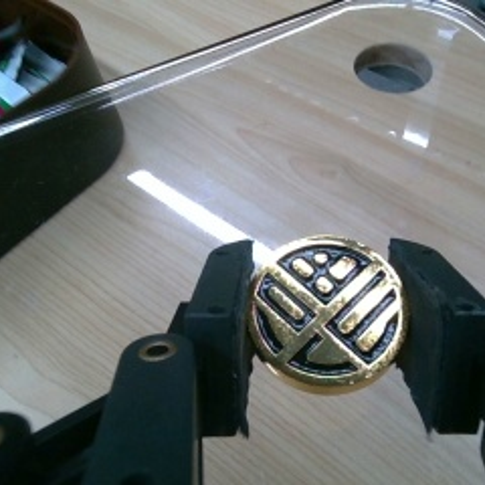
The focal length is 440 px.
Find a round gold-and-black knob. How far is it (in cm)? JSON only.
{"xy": [328, 312], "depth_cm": 8.9}
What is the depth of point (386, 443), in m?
0.17
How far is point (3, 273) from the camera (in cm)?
21.6
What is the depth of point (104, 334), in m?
0.20
